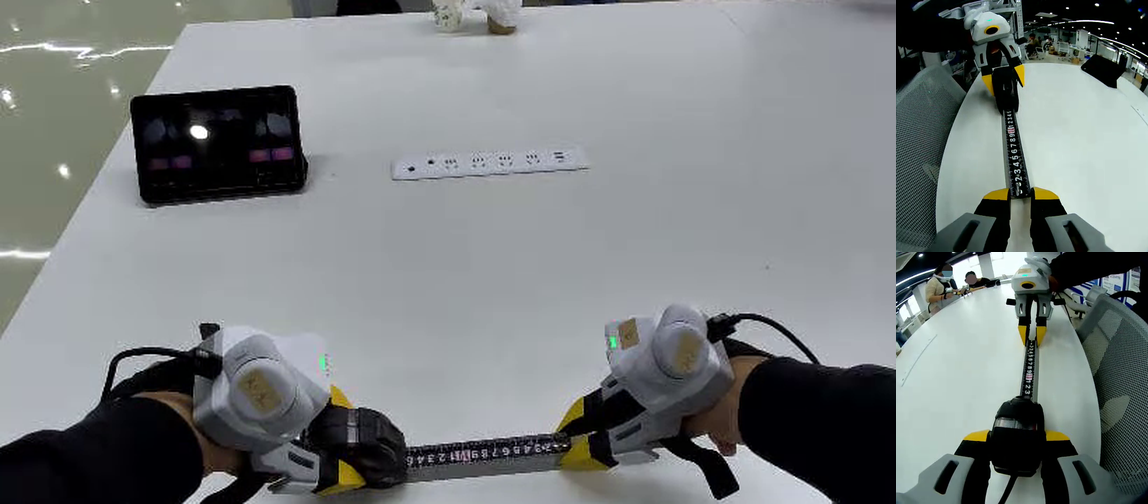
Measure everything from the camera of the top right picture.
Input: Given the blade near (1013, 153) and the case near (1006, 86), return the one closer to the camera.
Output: The blade
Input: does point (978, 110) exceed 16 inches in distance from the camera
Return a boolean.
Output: False
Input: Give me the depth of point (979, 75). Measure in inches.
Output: About 18.3 inches
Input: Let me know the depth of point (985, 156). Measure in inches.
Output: About 6.4 inches
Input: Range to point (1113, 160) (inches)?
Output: About 5.4 inches
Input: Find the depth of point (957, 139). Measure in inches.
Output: About 7.5 inches
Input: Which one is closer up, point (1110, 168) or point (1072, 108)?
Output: Point (1110, 168)
